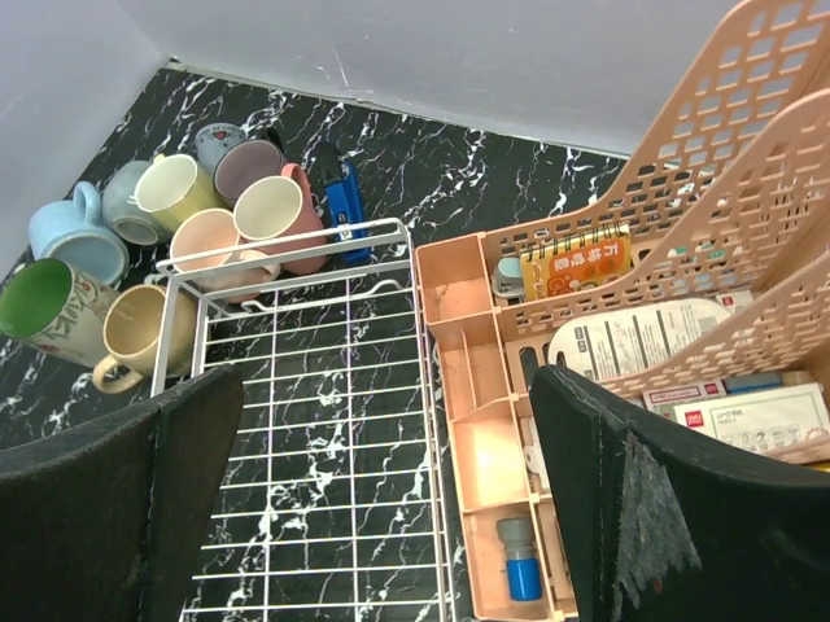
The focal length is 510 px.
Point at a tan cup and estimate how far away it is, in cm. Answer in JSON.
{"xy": [134, 318], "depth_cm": 57.8}
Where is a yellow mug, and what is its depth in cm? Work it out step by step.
Position in the image: (174, 188)
Endpoints: (158, 221), (200, 166)
Apparent span = √((200 - 158)² + (221 - 166)²) = 69 px
True span ≈ 7.8 cm
Distance from the camera = focal length × true span / apparent span = 510 × 7.8 / 69 = 57.7 cm
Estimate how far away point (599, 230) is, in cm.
46.9
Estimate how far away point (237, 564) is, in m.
0.508
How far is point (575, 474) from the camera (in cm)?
11.3
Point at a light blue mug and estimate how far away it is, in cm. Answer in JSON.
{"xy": [68, 232], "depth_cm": 61.5}
